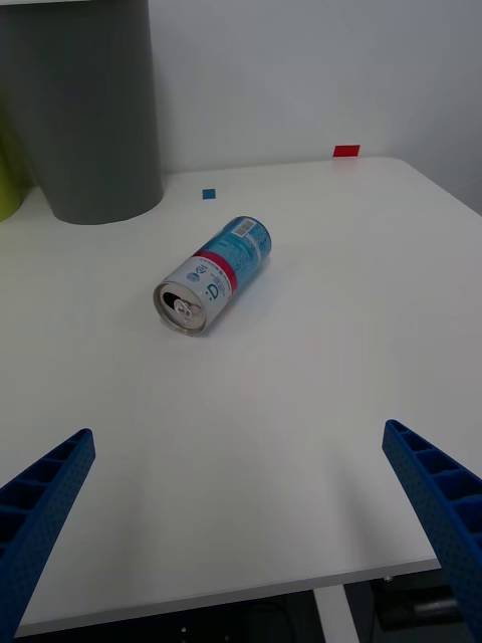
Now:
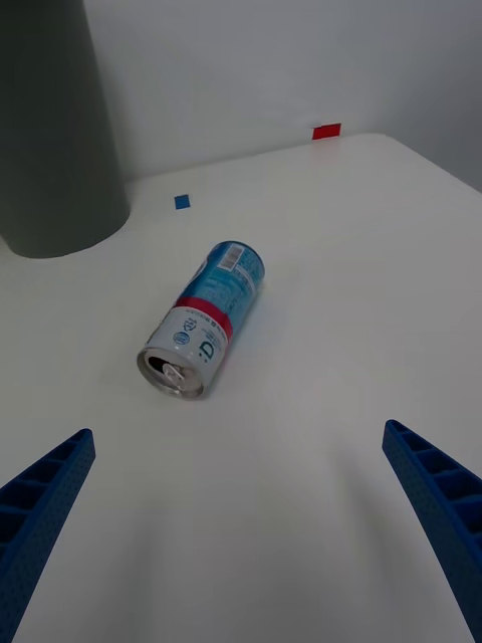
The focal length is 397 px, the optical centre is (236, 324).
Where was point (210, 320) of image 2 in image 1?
[218, 269]
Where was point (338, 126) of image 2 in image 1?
[357, 147]
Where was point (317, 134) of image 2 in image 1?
[338, 152]
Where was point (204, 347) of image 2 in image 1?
[210, 288]
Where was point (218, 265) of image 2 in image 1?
[231, 232]
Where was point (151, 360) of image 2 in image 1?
[165, 295]
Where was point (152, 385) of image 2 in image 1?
[162, 322]
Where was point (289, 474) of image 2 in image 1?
[267, 394]
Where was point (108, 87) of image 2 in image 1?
[158, 90]
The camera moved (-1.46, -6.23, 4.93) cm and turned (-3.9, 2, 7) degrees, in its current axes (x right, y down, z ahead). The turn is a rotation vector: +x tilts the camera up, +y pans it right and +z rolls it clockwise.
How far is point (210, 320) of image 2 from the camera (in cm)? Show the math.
In image 1: (218, 269)
Lens distortion: small
Without the rotation = (218, 269) rotated by (3.9, -2, -7) degrees = (195, 245)
Shift in y = 245 - 320 = -75 px
Pixels from centre = 245 - 324 = -79 px
Depth = (focal length * move down - pixels from centre * move ahead) / shift = (397 * (-6.23) - (-79) * 4.93) / (-75) = (-2473.31 - (-389.47)) / (-75) = -2083.84 / (-75) = 27.8 cm
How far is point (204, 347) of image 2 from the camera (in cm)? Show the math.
In image 1: (210, 288)
Lens distortion: small
Without the rotation = (210, 288) rotated by (3.9, -2, -7) degrees = (190, 265)
Shift in y = 265 - 347 = -82 px
Pixels from centre = 265 - 324 = -59 px
Depth = (focal length * move down - pixels from centre * move ahead) / shift = (397 * (-6.23) - (-59) * 4.93) / (-82) = (-2473.31 - (-290.87)) / (-82) = -2182.44 / (-82) = 26.6 cm
